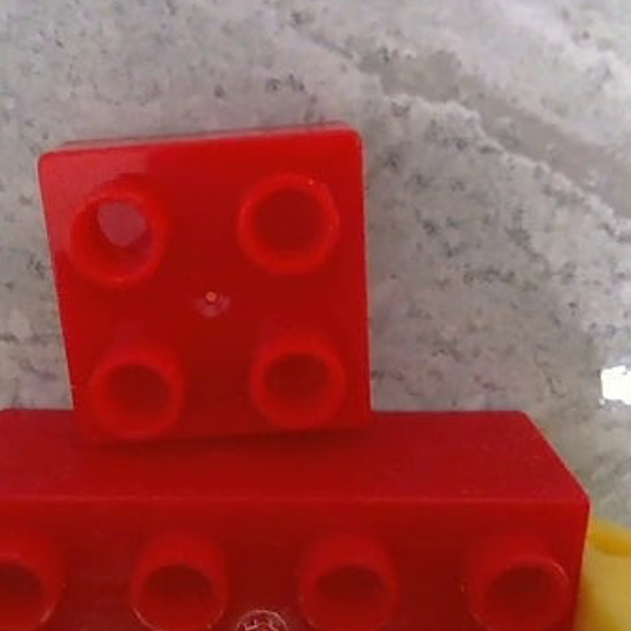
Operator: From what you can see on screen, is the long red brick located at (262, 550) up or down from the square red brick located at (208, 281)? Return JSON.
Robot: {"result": "down"}
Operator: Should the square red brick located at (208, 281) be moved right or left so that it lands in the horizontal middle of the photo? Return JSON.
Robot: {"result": "right"}
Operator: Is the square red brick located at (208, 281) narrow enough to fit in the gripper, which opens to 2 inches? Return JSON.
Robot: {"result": true}
